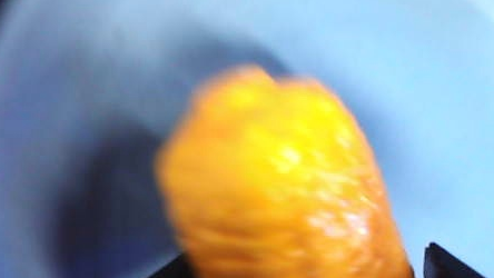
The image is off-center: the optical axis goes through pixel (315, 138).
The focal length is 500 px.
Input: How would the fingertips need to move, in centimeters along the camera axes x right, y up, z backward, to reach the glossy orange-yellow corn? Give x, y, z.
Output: (-0.7, 1.2, 2.3)
